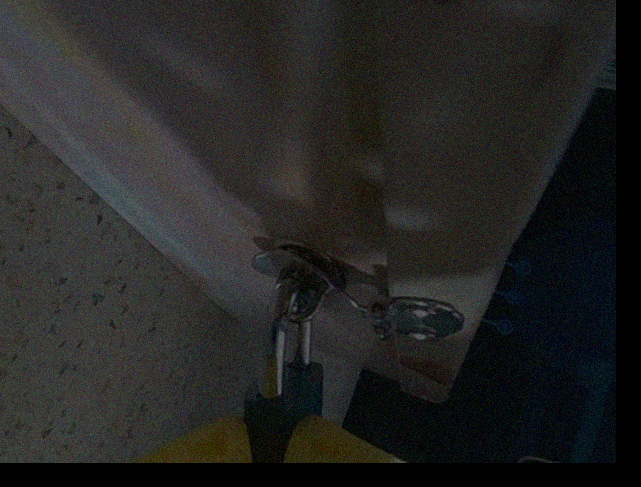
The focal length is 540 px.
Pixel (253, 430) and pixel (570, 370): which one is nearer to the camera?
Pixel (253, 430).
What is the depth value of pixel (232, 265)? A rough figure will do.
About 137 mm.
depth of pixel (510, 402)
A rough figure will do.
About 611 mm.
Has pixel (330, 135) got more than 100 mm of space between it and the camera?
No.
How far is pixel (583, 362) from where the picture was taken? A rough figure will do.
About 611 mm.
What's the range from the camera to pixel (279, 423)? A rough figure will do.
About 84 mm.
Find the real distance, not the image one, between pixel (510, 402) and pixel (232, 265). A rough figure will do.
About 562 mm.
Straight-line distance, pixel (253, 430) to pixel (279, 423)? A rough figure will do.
About 5 mm.
